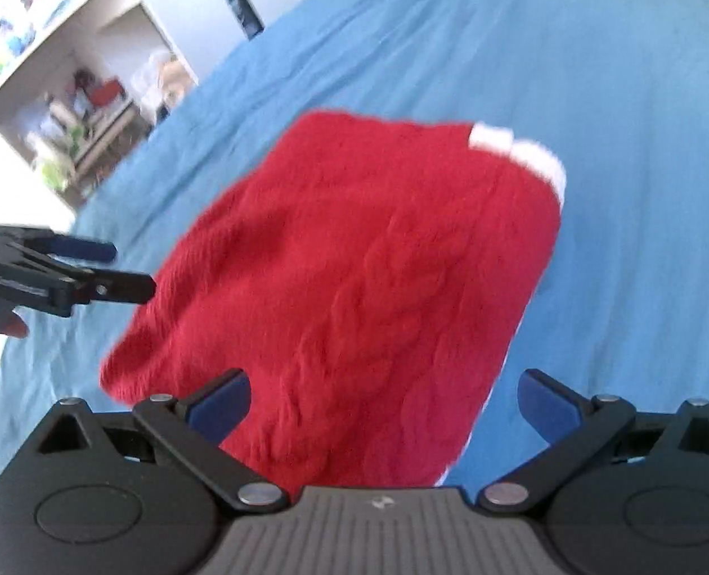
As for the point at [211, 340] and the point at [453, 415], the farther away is the point at [211, 340].
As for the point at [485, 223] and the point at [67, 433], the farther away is the point at [485, 223].
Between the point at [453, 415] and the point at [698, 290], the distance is 0.203 m.
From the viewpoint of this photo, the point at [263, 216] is 0.285 m away.
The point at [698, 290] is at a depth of 0.220 m.
